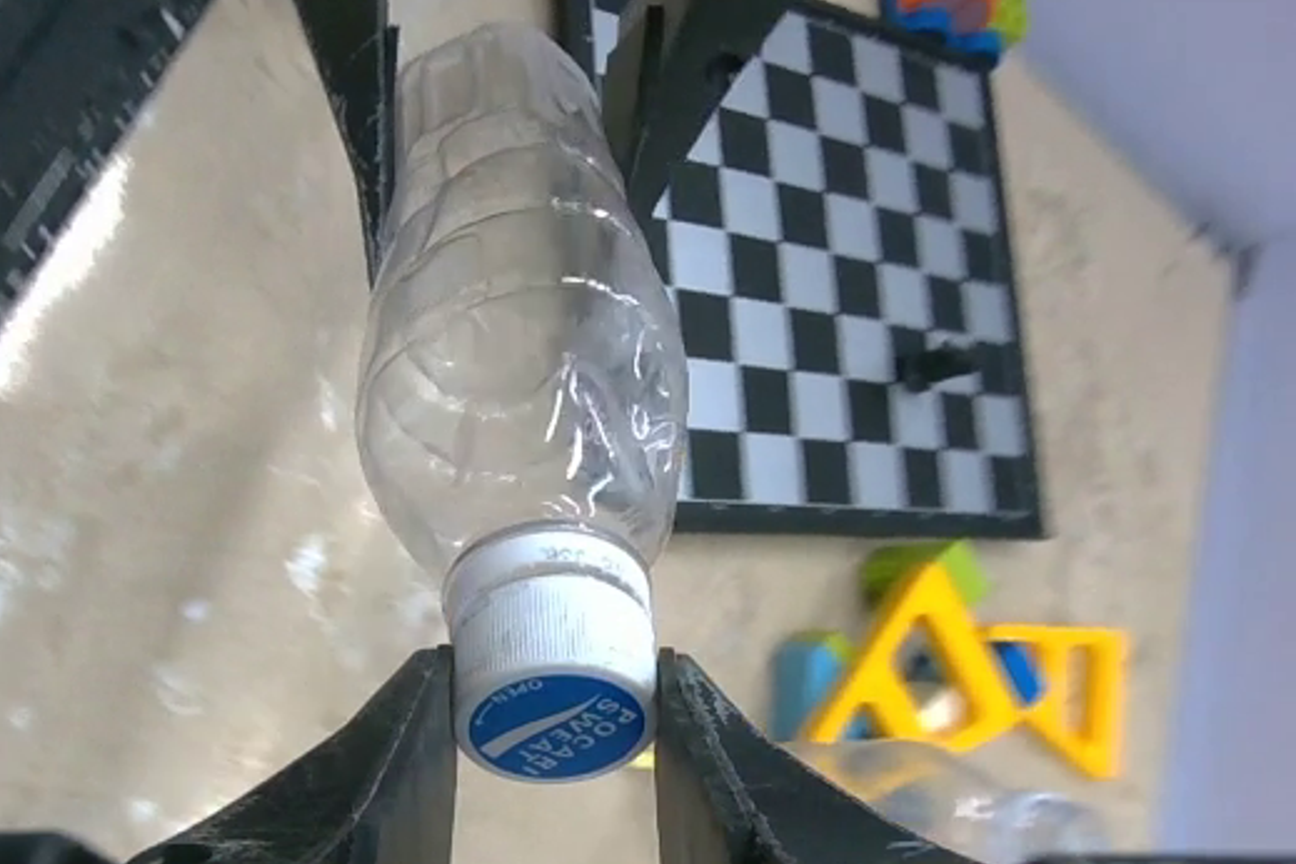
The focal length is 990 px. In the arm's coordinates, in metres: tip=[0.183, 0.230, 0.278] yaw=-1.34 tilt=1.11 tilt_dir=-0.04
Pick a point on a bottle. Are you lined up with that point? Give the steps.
Bottle: pixel (523, 380)
Going straight down, the gripper lands at: (557, 675)
Offset right in the picture ≈ -0.005 m
Offset up in the picture ≈ 0.046 m
Picture right, in the arm's axes = (cos(yaw), sin(yaw)) = (cos(-1.34), sin(-1.34)) = (0.229, -0.973)
Picture up, in the arm's axes = (-sin(yaw), cos(yaw)) = (0.973, 0.229)
Move = offset right × picture right + offset up × picture up = -0.005 × (0.229, -0.973) + 0.046 × (0.973, 0.229) = (0.044, 0.015) m
Target = tip + move = (0.183, 0.230) + (0.044, 0.015) = (0.227, 0.245) m
Length of the move = √(0.044² + 0.015²) = 0.046 m
Lined up (within 0.02 m)? 0.046 ≥ 0.02, so no
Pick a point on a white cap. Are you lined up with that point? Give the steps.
White cap: pixel (550, 605)
Going straight down, the gripper lands at: (557, 675)
Offset right in the picture ≈ -0.007 m
Offset up in the picture ≈ 0.009 m
Picture right, in the arm's axes = (cos(yaw), sin(yaw)) = (cos(-1.34), sin(-1.34)) = (0.229, -0.973)
Picture up, in the arm's axes = (-sin(yaw), cos(yaw)) = (0.973, 0.229)
Move = offset right × picture right + offset up × picture up = -0.007 × (0.229, -0.973) + 0.009 × (0.973, 0.229) = (0.007, 0.009) m
Target = tip + move = (0.183, 0.230) + (0.007, 0.009) = (0.190, 0.239) m
Length of the move = √(0.007² + 0.009²) = 0.011 m
Lined up (within 0.02 m)? 0.011 < 0.02, so yes
